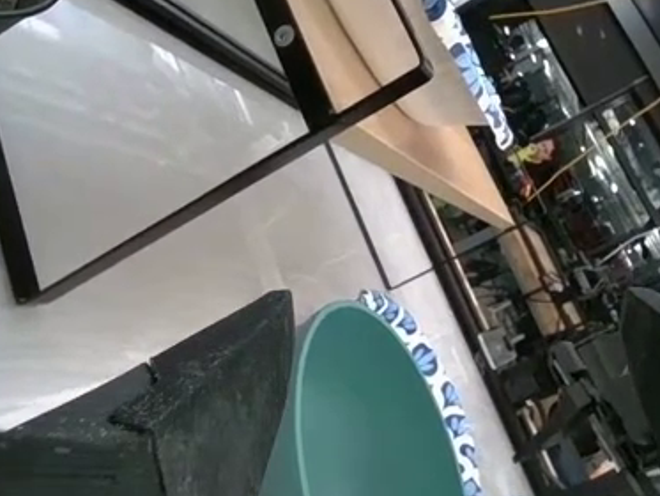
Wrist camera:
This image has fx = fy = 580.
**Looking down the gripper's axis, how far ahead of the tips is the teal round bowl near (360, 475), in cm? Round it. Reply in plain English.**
The approach depth from the fingertips to the teal round bowl near (360, 475) is about 13 cm.

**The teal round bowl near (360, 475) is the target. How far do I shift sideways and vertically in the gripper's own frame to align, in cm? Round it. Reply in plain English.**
Aligning the claw with the teal round bowl near (360, 475) in the gripper's own frame takes 3 cm to the left and 16 cm down.

